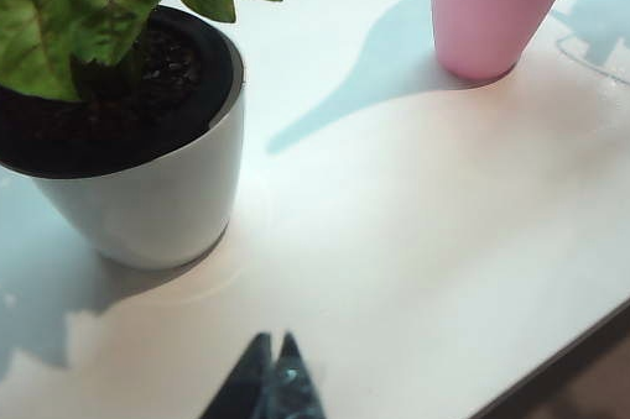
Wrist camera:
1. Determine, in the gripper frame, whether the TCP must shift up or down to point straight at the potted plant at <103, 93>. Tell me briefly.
You'd move down.
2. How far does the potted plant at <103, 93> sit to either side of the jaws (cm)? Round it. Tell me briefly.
It comes to 11 centimeters left.
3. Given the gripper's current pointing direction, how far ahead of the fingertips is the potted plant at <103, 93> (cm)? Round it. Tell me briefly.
Estimated 20 centimeters.
